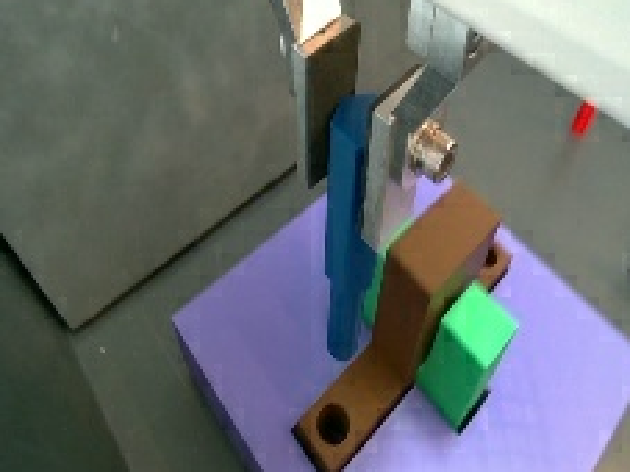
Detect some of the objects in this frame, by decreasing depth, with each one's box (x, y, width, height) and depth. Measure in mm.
1. green block: [361, 219, 53, 109]; 282 mm
2. green block: [416, 283, 103, 147]; 227 mm

